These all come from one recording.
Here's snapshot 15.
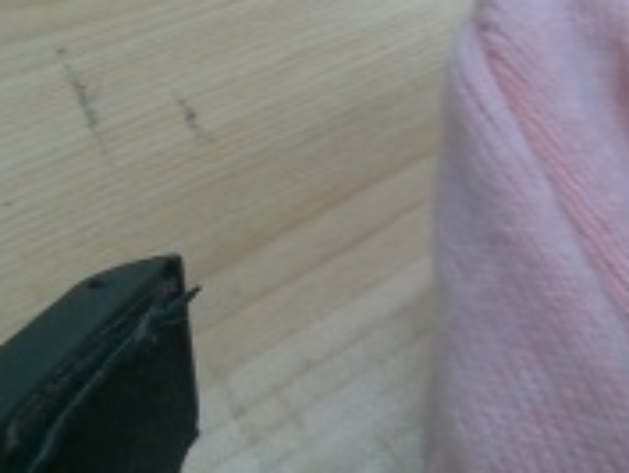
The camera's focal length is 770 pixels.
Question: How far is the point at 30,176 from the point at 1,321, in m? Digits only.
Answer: 0.037

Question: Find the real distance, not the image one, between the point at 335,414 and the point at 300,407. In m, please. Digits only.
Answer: 0.007

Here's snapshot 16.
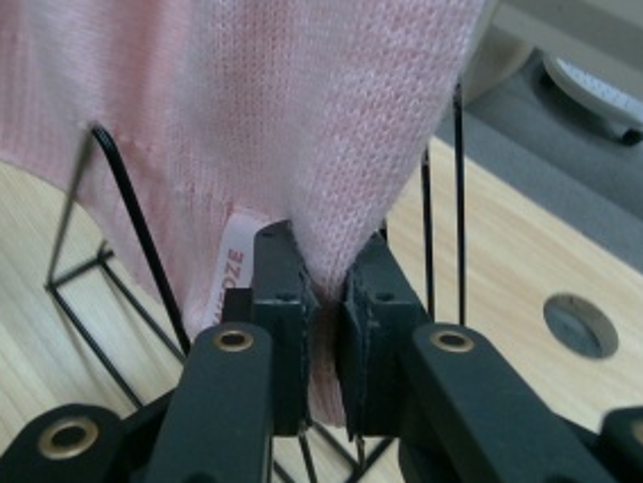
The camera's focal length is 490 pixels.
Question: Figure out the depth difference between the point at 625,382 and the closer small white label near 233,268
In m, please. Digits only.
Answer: 0.189

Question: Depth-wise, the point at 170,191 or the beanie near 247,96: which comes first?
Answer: beanie near 247,96

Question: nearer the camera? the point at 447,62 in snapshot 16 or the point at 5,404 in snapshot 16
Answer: point at 447,62 in snapshot 16

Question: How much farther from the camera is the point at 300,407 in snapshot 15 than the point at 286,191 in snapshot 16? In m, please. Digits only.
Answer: 0.047

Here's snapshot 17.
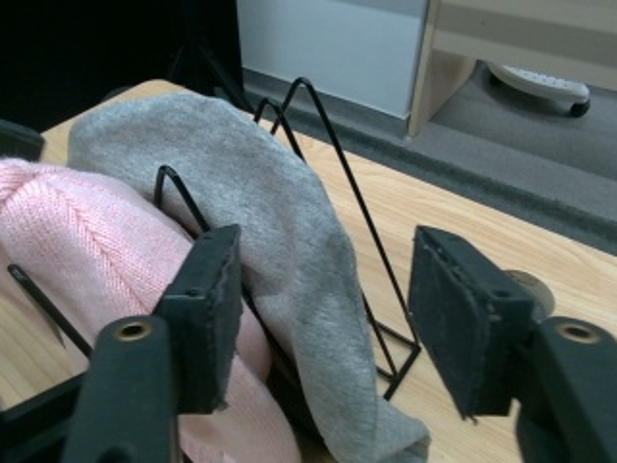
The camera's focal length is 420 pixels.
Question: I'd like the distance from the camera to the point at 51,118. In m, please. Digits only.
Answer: 1.350

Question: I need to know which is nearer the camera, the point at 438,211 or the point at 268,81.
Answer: point at 438,211

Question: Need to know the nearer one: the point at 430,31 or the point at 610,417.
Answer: point at 610,417

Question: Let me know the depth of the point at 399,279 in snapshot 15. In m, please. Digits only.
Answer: 0.166

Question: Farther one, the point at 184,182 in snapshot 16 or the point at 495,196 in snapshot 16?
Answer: point at 495,196 in snapshot 16

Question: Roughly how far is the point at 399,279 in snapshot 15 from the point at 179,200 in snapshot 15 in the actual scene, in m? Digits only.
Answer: 0.054

